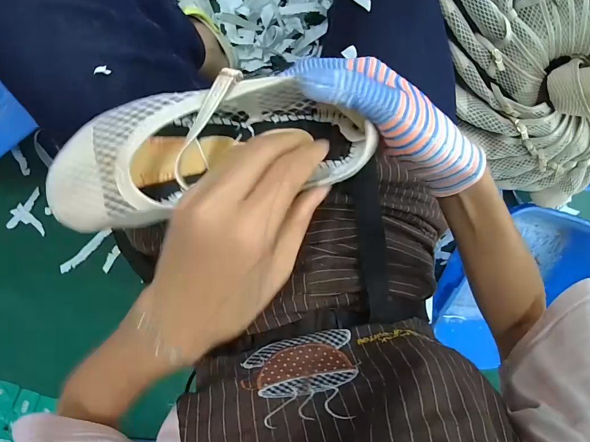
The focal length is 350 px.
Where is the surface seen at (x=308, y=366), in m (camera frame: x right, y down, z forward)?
(0.011, 0.103, 0.235)

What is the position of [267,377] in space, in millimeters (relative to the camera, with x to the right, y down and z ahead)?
(-18, 107, 225)

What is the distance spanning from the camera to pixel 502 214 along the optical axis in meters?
0.235

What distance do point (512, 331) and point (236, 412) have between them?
10.86 inches

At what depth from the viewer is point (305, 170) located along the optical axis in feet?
0.600

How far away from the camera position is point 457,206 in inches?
9.84

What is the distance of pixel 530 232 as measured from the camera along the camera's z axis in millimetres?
826

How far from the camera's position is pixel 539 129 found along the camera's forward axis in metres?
0.411

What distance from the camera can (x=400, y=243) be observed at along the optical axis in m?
0.345

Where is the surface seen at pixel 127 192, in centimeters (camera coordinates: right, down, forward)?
(-10.5, -2.0, 20.6)

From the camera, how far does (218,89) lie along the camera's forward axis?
20.1 centimetres

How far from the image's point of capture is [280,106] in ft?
0.791

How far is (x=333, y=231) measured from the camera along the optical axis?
1.036 feet

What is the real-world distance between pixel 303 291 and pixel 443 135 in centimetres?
16.9
